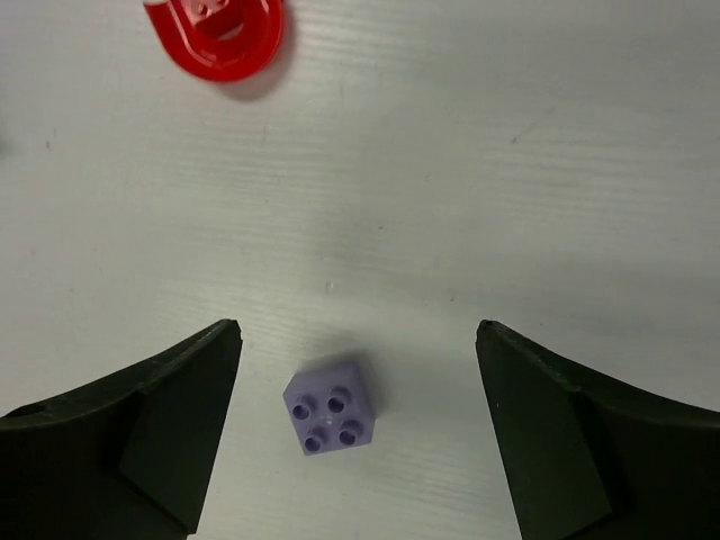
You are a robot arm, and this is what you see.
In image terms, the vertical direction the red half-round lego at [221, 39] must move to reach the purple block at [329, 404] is down.
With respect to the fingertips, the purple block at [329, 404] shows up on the left side of the frame.
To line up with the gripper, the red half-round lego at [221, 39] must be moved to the right in this image.
